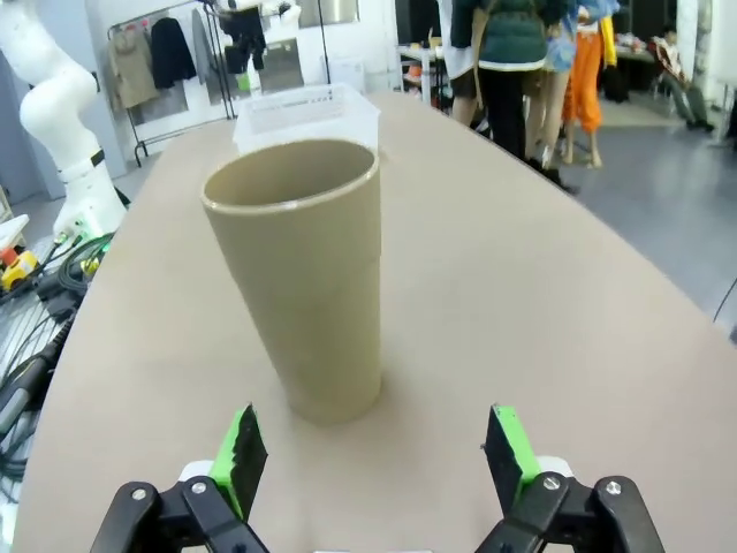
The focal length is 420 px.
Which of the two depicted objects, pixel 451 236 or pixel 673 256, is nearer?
pixel 451 236

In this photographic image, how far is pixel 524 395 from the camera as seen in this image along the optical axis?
0.26m

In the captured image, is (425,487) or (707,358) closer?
(425,487)

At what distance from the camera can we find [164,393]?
0.29 m

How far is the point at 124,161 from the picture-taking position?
128.96 inches

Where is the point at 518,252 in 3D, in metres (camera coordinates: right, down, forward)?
(0.141, -0.034, 0.387)

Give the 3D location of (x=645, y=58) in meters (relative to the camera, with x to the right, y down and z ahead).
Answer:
(3.318, -2.804, 3.760)

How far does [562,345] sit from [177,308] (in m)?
0.34

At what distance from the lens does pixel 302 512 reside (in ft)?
0.70

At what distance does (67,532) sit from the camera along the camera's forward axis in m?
0.19

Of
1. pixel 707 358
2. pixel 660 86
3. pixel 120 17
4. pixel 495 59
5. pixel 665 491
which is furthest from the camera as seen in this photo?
pixel 660 86

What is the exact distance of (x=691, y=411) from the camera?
226mm

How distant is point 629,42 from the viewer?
3800 millimetres

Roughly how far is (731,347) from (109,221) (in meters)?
1.05

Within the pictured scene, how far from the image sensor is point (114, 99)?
3.05 m

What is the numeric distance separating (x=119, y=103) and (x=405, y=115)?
361.4 cm

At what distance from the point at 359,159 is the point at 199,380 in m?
0.21

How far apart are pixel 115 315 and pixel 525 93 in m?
2.25

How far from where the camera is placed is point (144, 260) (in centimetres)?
44.6

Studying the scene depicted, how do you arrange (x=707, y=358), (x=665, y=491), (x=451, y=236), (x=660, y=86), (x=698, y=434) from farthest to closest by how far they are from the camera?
(x=660, y=86)
(x=451, y=236)
(x=707, y=358)
(x=698, y=434)
(x=665, y=491)

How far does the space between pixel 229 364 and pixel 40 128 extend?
2.292ft

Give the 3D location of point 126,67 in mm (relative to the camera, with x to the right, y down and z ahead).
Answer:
(-2190, -1958, 2878)
